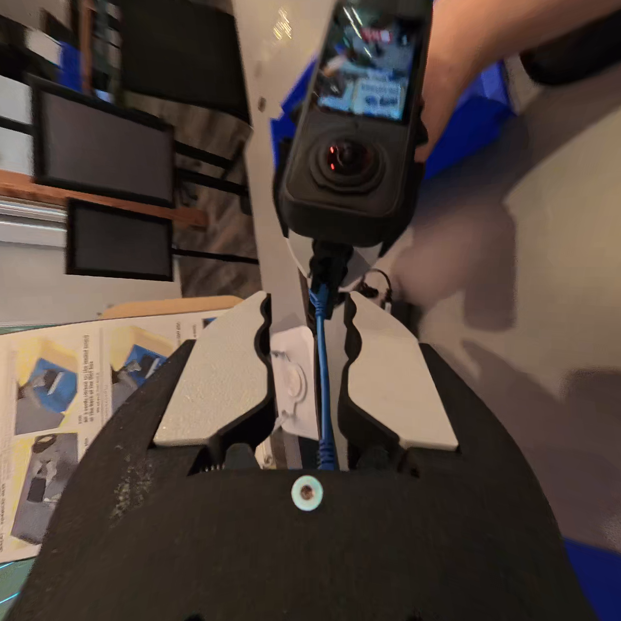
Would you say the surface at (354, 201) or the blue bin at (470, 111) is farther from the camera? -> The blue bin at (470, 111)
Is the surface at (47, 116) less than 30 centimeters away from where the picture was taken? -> No
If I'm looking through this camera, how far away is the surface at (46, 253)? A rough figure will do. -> 314 centimeters
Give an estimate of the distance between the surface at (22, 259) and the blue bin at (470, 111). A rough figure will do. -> 444 centimeters
